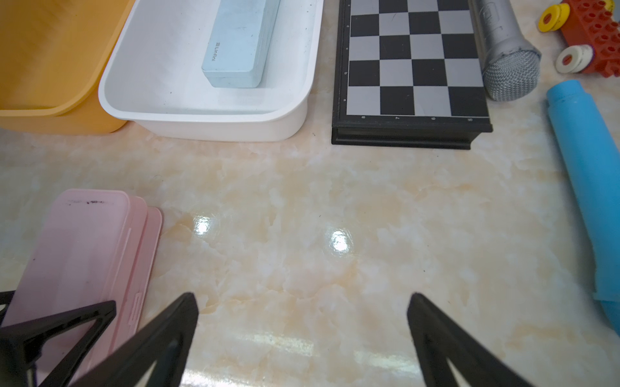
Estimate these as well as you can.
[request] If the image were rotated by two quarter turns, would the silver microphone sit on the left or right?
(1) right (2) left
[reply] (2) left
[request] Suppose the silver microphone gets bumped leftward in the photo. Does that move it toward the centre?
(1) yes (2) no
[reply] (1) yes
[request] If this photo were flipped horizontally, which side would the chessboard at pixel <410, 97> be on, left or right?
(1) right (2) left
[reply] (2) left
